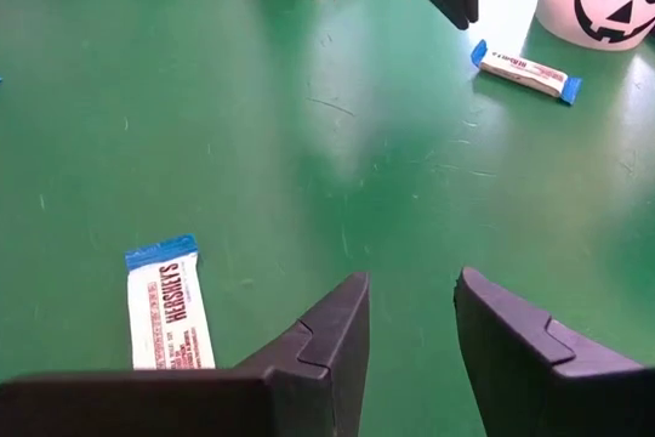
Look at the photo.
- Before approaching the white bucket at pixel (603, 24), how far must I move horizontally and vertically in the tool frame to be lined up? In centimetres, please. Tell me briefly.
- Move the gripper 19.4 cm right and 9.7 cm up.
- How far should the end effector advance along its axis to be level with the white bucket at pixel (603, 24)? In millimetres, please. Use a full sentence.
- The approach depth from the fingertips to the white bucket at pixel (603, 24) is about 302 mm.
